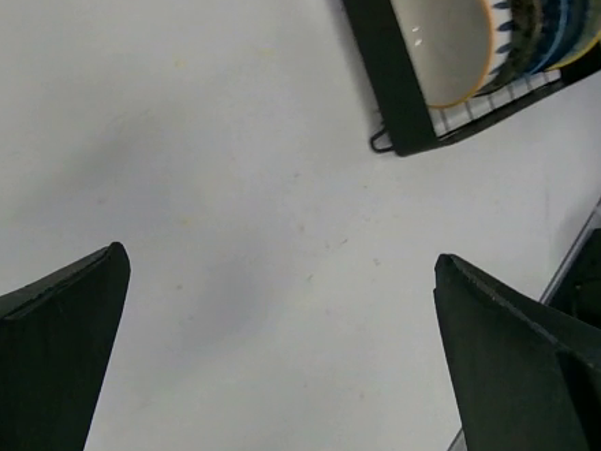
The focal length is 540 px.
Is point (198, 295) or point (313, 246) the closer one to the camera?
point (198, 295)

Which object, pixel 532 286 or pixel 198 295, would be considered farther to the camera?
pixel 532 286

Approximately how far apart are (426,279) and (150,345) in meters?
0.251

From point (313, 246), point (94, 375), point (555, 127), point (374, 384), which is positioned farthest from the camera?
point (555, 127)

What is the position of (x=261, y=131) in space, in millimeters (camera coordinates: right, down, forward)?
(-29, -70, 397)

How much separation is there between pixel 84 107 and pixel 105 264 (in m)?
0.230

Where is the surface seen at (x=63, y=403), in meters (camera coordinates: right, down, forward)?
(-0.049, 0.037, 0.113)

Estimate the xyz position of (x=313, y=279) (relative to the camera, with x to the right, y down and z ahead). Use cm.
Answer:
(1.0, 4.1, 41.6)

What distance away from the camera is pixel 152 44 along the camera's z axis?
35.4 centimetres

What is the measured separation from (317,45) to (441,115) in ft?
0.427

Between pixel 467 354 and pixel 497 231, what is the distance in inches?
17.71

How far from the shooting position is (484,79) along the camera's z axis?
1.262 ft

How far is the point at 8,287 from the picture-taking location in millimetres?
305

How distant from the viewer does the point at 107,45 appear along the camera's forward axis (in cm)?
33.8

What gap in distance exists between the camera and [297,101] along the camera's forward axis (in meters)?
0.415

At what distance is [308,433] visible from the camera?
408 millimetres

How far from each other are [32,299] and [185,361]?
0.881 feet

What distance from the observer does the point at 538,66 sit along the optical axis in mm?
433

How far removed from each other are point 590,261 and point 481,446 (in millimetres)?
580

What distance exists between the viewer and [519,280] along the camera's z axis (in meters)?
0.554

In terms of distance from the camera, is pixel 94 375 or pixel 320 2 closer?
pixel 94 375

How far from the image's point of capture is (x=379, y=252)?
1.485 ft

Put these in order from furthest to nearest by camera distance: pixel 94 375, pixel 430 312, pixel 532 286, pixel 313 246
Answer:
pixel 532 286 → pixel 430 312 → pixel 313 246 → pixel 94 375
